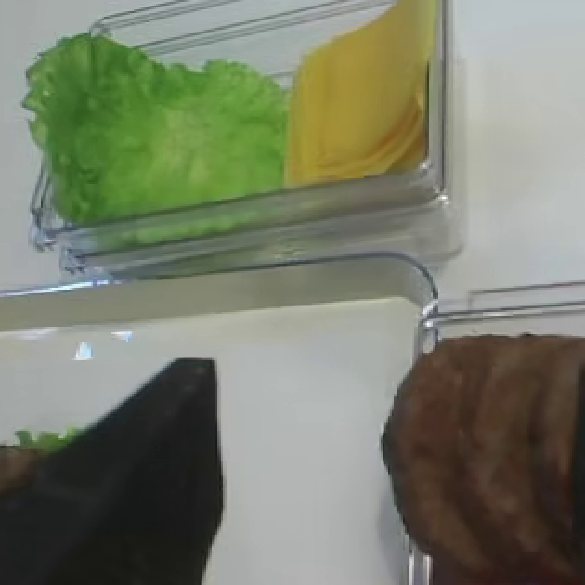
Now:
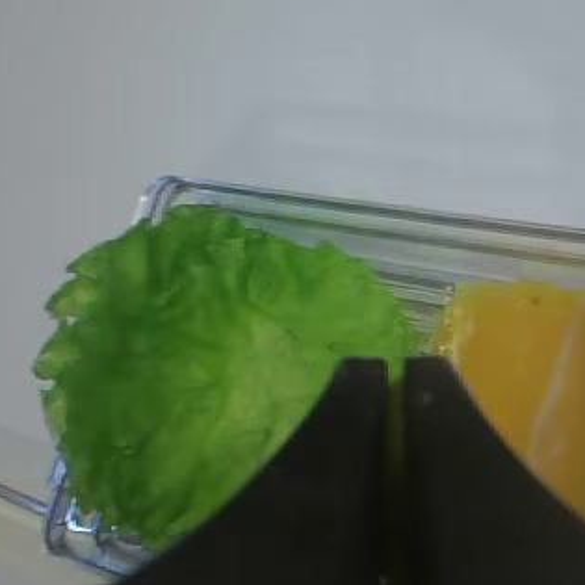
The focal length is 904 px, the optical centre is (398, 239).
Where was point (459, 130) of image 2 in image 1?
[289, 11]
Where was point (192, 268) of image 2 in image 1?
[118, 77]
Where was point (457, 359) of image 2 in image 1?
[310, 86]
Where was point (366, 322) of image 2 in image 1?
[246, 94]
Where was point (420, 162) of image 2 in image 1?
[266, 34]
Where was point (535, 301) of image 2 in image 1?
[353, 42]
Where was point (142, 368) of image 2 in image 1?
[92, 127]
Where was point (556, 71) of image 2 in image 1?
out of view
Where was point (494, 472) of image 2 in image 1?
on the gripper
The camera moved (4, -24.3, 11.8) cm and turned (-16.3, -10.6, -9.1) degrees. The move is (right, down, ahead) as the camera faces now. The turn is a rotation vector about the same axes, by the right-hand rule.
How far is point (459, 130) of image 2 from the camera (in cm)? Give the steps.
Same point in image 1: (289, 11)
Lens distortion: small
Without the rotation = (289, 11) rotated by (16.3, 10.6, 9.1) degrees = (519, -294)
Shift in y = -294 - 130 = -424 px
Pixels from centre = -294 - 239 = -533 px
Depth = (focal length · move down - pixels from centre · move ahead) / shift = (904 · (-24.3) - (-533) · 11.8) / (-424) = (-21967.2 - (-6289.4)) / (-424) = -15677.8 / (-424) = 37.0 cm
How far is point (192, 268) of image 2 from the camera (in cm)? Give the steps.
Same point in image 1: (118, 77)
Lens distortion: small
Without the rotation = (118, 77) rotated by (16.3, 10.6, 9.1) degrees = (326, -232)
Shift in y = -232 - 268 = -500 px
Pixels from centre = -232 - 239 = -471 px
Depth = (focal length · move down - pixels from centre · move ahead) / shift = (904 · (-24.3) - (-471) · 11.8) / (-500) = (-21967.2 - (-5557.8)) / (-500) = -16409.4 / (-500) = 32.8 cm
